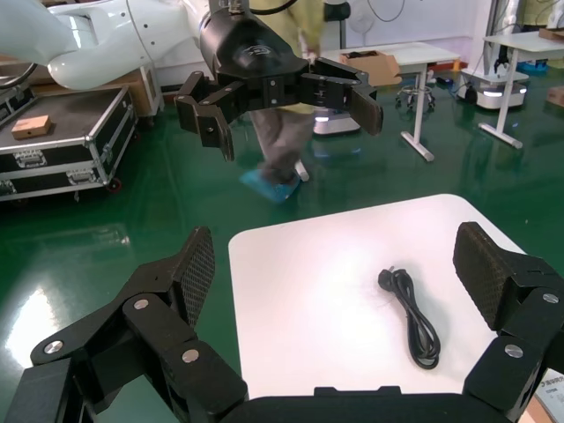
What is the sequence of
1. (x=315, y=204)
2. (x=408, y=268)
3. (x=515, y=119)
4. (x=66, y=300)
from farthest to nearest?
(x=515, y=119) → (x=315, y=204) → (x=66, y=300) → (x=408, y=268)

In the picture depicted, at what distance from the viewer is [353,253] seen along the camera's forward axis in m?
0.792

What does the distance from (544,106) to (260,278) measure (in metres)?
3.914

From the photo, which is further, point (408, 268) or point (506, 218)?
point (506, 218)

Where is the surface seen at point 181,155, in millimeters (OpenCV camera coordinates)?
(-830, -464, 3259)

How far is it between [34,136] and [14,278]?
88.1cm

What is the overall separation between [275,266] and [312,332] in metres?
0.183

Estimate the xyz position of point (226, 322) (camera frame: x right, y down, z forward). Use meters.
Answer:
(-0.239, 0.479, 1.677)

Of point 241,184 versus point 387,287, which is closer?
point 387,287

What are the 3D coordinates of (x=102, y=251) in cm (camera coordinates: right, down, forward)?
(-101.3, 22.9, 224.8)

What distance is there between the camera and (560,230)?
199.2 cm

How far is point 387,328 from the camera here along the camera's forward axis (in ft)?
2.049

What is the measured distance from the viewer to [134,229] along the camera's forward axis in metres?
2.399

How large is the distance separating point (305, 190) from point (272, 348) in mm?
2018

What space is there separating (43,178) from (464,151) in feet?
9.505

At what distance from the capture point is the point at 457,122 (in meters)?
3.321

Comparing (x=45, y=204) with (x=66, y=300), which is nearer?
(x=66, y=300)

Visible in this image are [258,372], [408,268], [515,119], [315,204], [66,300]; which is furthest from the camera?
[515,119]

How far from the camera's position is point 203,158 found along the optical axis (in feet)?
10.417

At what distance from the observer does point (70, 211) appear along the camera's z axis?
2.639 m

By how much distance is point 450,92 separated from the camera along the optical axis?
4.042 meters

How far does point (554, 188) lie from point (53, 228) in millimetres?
3186

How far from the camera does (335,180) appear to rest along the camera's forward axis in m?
2.680
